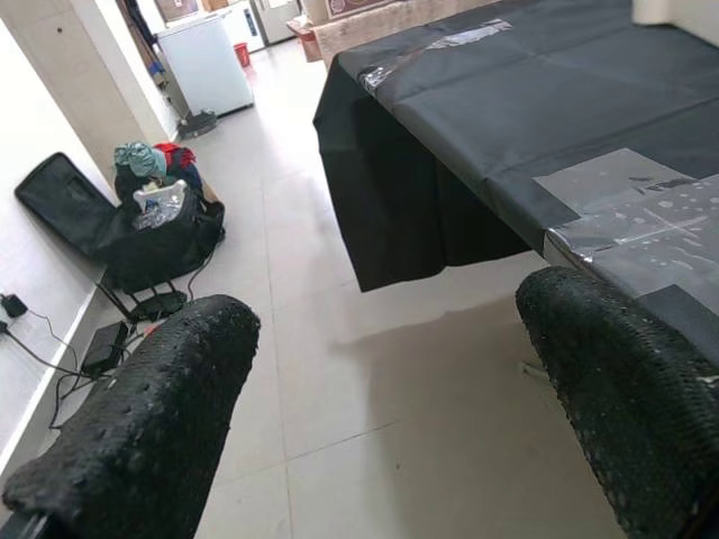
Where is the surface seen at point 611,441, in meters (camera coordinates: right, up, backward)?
(0.040, -0.028, -0.072)

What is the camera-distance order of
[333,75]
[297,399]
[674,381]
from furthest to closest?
[297,399] → [333,75] → [674,381]

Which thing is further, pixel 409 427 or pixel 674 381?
pixel 409 427

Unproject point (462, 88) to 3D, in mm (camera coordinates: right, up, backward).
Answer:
(83, 148, -377)

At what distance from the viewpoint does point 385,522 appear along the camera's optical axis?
30.17 inches

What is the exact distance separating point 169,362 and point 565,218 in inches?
7.20

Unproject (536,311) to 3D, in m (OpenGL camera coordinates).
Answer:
(0.037, -0.009, -0.097)

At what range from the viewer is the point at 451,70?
1.393 feet

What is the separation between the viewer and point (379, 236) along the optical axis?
86.8 cm

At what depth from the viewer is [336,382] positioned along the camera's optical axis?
102.4cm

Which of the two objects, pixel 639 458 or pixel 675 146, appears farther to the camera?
pixel 675 146

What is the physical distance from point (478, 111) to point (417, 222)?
52.4cm

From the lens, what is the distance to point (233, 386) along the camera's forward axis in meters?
0.088

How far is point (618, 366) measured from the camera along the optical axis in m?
0.070

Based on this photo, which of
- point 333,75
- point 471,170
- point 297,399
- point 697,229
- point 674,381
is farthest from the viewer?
point 297,399

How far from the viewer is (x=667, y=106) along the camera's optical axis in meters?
0.260

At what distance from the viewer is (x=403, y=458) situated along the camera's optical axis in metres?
0.838

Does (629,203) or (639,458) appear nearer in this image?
(639,458)

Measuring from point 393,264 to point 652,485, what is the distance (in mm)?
849

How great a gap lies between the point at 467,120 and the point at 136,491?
0.312m

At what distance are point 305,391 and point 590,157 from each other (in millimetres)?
896

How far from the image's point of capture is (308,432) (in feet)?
3.077

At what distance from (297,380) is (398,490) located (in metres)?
0.363
